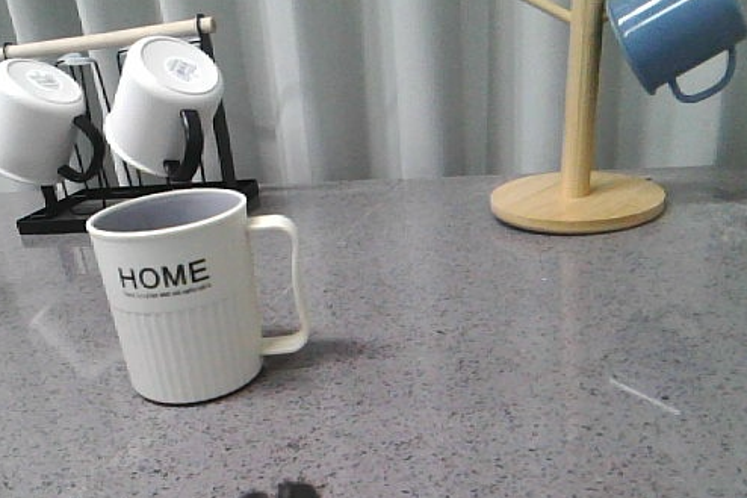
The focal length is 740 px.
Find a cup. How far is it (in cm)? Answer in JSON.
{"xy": [173, 250], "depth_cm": 34.9}
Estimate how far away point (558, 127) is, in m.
0.706
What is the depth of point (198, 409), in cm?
38.8
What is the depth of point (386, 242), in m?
0.587
